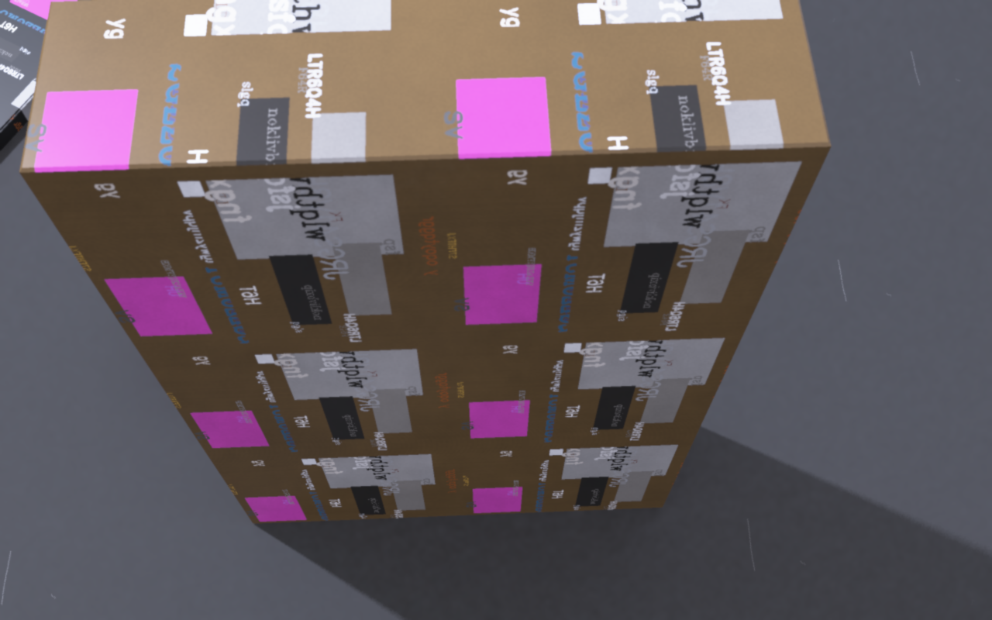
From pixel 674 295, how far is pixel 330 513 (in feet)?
0.813

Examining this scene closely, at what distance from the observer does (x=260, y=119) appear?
0.275 meters

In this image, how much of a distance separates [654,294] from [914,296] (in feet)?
1.010

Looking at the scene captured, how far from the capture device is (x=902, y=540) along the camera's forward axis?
0.533 metres

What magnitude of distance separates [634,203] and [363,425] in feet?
0.574

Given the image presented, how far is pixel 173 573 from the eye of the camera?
0.524 m

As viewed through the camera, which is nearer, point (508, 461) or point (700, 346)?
point (700, 346)

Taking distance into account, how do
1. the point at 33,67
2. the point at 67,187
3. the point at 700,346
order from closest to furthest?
the point at 67,187 < the point at 700,346 < the point at 33,67

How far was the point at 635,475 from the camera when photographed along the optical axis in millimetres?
494

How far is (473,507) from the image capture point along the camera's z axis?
525 mm

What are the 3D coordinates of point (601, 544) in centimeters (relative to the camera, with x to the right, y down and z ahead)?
(5.0, 11.2, 53.1)

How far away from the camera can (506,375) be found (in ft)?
1.277

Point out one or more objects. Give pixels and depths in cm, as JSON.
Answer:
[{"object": "box", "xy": [430, 232], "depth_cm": 30.1}]

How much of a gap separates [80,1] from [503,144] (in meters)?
0.119

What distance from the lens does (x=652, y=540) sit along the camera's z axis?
53.2 cm

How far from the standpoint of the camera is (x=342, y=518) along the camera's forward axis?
0.533m

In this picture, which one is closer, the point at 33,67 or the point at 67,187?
the point at 67,187

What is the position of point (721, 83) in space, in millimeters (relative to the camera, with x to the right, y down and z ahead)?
(57, -57, 281)
